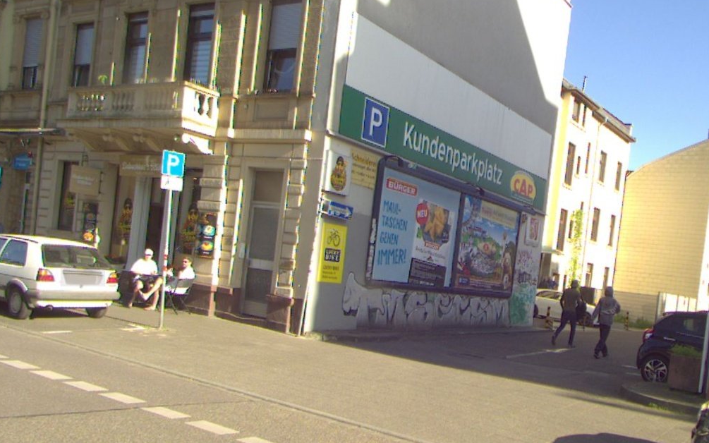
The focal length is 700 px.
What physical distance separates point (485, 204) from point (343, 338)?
7419mm

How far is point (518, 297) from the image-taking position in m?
22.6

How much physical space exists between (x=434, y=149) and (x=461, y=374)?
24.8ft

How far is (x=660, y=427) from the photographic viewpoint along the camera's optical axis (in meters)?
8.65

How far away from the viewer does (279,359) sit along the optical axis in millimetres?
11603

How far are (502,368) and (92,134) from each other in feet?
39.3

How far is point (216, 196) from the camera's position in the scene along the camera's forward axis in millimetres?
16480

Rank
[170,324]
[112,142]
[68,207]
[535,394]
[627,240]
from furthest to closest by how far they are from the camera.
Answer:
[627,240]
[68,207]
[112,142]
[170,324]
[535,394]

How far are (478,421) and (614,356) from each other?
10410 mm

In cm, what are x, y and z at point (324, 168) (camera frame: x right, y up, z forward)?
(-58, 102, 1487)

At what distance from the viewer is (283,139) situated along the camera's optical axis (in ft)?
50.7

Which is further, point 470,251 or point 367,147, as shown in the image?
point 470,251

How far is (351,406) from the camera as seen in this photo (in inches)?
338

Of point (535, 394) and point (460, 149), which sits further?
point (460, 149)

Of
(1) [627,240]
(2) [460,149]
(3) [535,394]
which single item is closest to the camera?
(3) [535,394]

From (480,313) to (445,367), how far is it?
849 centimetres

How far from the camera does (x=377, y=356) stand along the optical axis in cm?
1288

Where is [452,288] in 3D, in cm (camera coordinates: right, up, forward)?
(271, -178, 1899)

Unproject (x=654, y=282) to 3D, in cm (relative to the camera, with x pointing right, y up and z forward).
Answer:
(1977, -375, 4369)

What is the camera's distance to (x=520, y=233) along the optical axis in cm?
2246

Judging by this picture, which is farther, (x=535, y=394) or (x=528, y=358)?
(x=528, y=358)

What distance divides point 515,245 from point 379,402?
13958 millimetres

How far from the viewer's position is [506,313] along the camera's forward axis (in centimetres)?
2199
